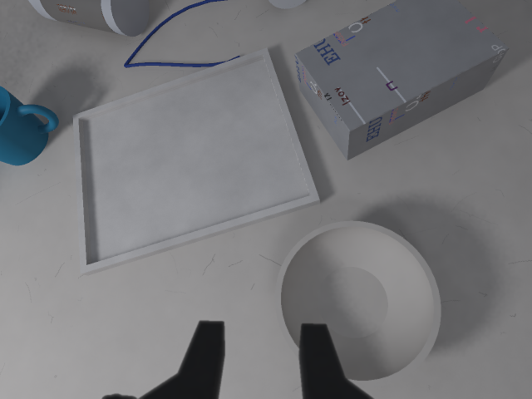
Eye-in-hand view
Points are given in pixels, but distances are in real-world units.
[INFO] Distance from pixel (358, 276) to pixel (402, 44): 21 cm
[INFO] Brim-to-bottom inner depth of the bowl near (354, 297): 3 cm
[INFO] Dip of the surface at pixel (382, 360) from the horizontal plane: 48°
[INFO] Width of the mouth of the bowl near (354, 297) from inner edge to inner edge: 11 cm
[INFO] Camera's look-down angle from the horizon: 67°
